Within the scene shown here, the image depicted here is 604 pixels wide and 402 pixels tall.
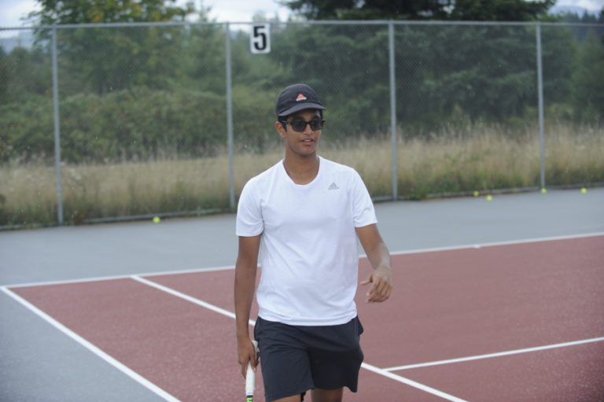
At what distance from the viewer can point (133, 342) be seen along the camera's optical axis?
1254cm

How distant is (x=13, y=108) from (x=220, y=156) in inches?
159

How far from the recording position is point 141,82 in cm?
2809

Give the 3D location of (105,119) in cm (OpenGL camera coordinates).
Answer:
(-345, 142, -2780)

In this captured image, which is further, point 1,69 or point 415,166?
point 415,166

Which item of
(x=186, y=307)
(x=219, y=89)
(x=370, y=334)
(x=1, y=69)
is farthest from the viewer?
(x=219, y=89)

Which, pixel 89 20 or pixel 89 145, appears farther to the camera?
pixel 89 20

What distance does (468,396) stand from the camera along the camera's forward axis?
31.7 feet

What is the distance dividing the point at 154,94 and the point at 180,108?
882mm

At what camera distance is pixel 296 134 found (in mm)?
6779

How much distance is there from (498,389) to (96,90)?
18133 mm

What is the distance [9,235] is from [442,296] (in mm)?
10722

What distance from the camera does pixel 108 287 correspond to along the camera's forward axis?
55.0ft

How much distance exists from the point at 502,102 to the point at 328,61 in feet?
15.6

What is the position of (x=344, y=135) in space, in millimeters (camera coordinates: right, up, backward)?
(840, 1304, -31597)

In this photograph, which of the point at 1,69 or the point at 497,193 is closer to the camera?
the point at 1,69

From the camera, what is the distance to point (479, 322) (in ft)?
43.0

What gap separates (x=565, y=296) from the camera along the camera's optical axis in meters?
14.8

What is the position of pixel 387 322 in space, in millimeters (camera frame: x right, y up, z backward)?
(717, -1018, -13299)

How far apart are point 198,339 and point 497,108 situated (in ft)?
74.7

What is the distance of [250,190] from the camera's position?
22.2 ft

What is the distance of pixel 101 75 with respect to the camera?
27337 millimetres

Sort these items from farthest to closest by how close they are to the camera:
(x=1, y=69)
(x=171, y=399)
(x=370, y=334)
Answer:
(x=1, y=69)
(x=370, y=334)
(x=171, y=399)
